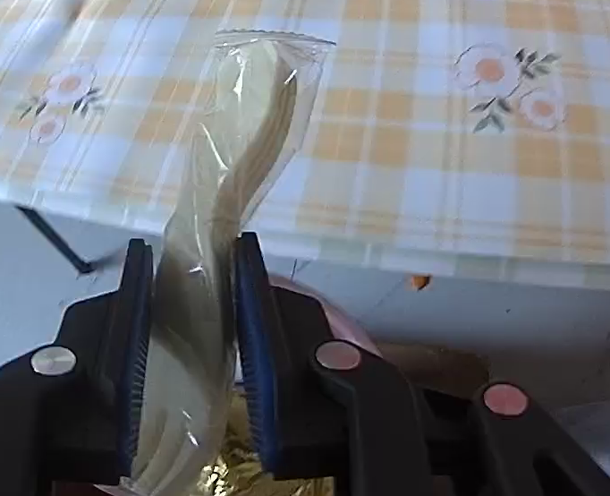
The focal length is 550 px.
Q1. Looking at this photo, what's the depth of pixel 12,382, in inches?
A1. 2.8 in

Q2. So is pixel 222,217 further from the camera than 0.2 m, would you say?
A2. No

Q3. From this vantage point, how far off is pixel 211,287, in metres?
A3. 0.120 m

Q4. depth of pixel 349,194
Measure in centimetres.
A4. 26.7 cm

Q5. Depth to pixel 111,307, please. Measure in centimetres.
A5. 9.5 cm

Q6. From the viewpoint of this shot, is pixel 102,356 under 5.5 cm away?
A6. No

